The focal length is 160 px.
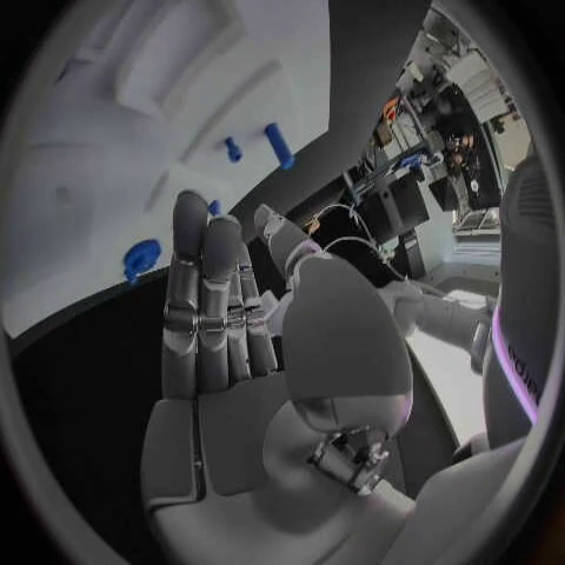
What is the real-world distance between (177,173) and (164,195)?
2.9 centimetres

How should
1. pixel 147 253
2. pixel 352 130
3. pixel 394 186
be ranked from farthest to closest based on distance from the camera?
pixel 394 186 > pixel 352 130 > pixel 147 253

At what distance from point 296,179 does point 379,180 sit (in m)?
0.94

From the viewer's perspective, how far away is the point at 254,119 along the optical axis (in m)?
0.12

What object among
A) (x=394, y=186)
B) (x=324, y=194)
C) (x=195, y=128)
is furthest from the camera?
(x=324, y=194)

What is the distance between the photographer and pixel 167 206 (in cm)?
15.6

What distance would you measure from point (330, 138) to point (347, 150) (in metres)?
0.13

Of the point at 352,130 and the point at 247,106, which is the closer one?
the point at 247,106

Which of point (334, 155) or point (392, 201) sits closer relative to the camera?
point (334, 155)

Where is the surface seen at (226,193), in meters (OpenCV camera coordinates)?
(-0.084, -0.111, 0.228)

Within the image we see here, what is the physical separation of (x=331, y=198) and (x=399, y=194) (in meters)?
0.54

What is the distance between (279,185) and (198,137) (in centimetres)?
25.4

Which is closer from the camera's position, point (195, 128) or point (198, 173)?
point (195, 128)

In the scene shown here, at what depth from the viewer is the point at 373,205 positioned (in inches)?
40.37

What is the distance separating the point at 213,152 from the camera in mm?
134

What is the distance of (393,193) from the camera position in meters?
0.90

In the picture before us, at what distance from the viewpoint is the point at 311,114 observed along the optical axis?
0.16 metres

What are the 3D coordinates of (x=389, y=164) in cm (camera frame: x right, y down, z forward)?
(72.7, -62.4, 79.7)

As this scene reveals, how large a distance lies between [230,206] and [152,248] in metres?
0.15

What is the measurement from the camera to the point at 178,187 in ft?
0.47

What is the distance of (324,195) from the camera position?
1202mm

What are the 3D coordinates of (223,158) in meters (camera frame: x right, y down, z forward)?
(-0.063, -0.110, 0.151)

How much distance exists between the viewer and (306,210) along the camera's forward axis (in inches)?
49.93
